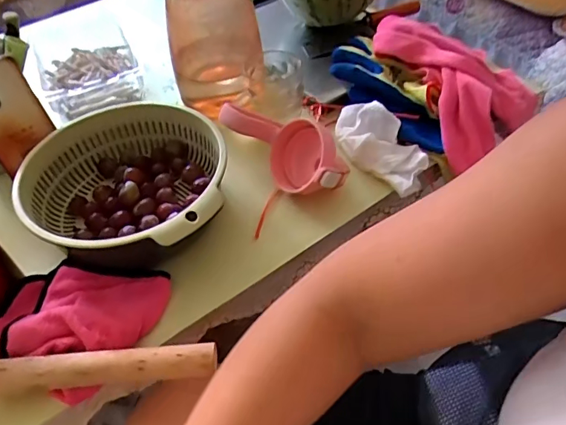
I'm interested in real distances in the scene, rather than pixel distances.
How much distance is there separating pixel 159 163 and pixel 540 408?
1.539ft

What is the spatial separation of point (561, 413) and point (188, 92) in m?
0.587

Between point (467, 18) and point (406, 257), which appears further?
point (467, 18)

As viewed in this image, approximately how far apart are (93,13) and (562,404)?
3.525 feet

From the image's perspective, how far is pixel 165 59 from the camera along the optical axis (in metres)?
0.777

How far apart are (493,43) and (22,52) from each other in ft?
3.465

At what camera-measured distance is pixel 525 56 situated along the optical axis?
1.109 m

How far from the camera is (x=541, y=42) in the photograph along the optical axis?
1078 millimetres

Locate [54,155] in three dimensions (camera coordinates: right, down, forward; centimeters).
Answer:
(-27.1, -6.8, 55.2)

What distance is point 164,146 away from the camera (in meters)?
0.608

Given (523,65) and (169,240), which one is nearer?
(169,240)

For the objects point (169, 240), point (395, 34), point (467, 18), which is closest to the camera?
point (169, 240)

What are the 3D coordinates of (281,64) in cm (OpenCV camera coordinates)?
(-0.2, -20.5, 65.2)

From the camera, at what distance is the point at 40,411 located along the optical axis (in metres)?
0.404

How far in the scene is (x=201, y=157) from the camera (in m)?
0.600

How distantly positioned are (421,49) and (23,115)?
0.520 m

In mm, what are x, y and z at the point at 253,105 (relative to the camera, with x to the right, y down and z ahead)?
(-38, -138, 604)

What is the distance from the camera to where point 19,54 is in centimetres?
55.1

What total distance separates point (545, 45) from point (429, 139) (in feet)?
2.191

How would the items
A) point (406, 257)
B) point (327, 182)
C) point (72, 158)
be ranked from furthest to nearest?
point (72, 158), point (327, 182), point (406, 257)

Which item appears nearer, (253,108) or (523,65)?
(253,108)

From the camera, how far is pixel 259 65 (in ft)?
2.195

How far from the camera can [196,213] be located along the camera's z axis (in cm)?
45.6
